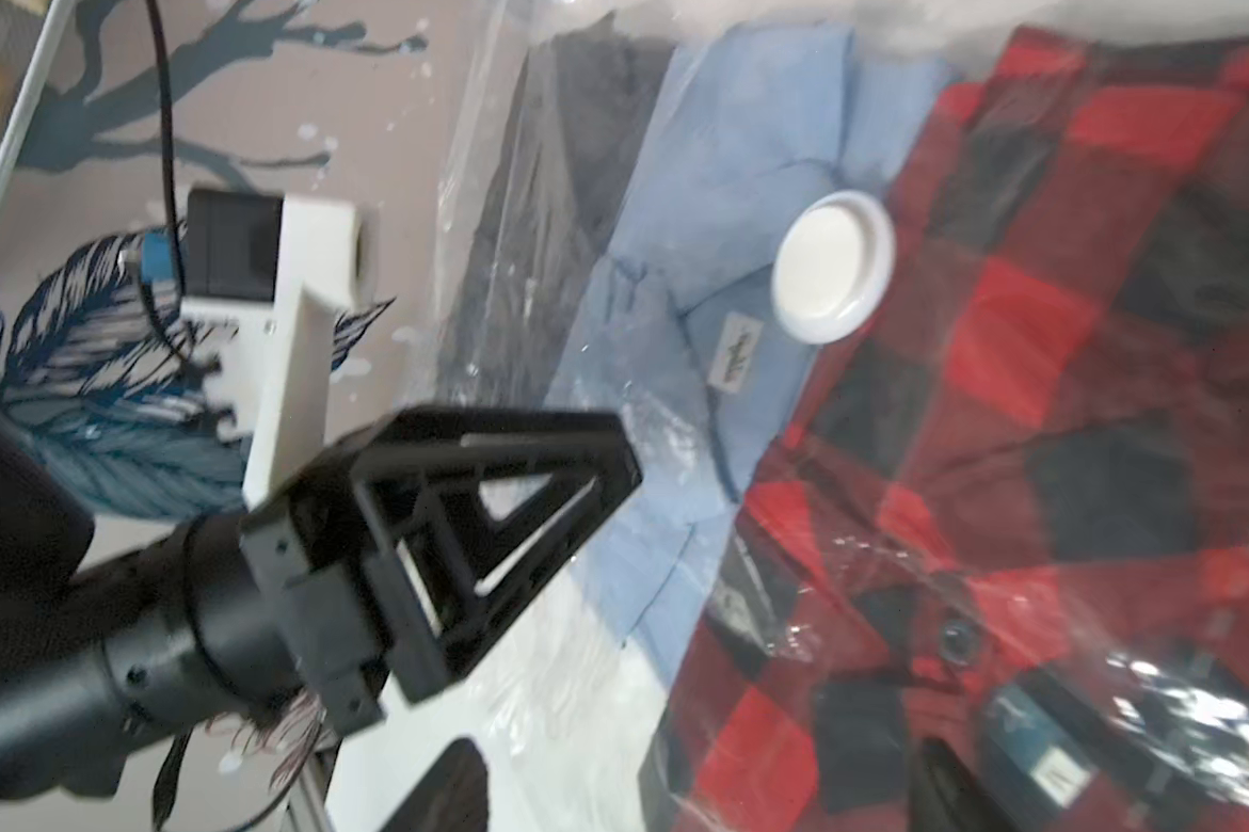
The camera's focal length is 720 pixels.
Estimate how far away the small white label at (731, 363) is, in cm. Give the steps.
True size: about 3.3 cm
Opposite edges: (722, 390), (747, 316)
Apparent size = sqrt((747 - 722)^2 + (390 - 316)^2) = 78 px
Depth = focal length * true size / apparent size = 720 * 3.3 / 78 = 30.5 cm
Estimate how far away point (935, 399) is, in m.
0.227
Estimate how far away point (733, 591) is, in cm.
27.5
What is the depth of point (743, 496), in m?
0.282
